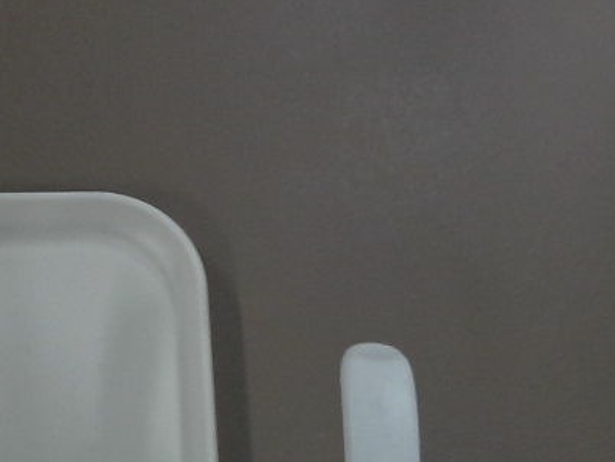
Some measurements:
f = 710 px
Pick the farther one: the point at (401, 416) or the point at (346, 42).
point at (346, 42)
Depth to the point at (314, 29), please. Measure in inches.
11.6
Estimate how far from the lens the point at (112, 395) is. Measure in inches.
8.8
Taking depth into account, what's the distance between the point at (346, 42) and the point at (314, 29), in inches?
0.6
